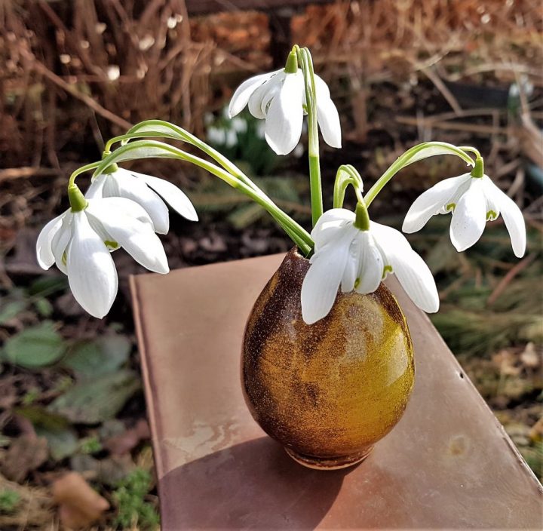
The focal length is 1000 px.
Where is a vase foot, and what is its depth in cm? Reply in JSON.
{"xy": [328, 461], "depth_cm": 37.9}
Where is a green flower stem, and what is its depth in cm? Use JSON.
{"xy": [213, 170], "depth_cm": 33.5}
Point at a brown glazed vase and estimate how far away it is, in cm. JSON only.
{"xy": [326, 370], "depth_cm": 33.8}
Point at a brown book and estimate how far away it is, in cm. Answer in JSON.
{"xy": [258, 469], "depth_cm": 38.9}
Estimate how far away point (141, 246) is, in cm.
30.9
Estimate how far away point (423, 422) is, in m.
0.41
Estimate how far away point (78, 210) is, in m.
0.31
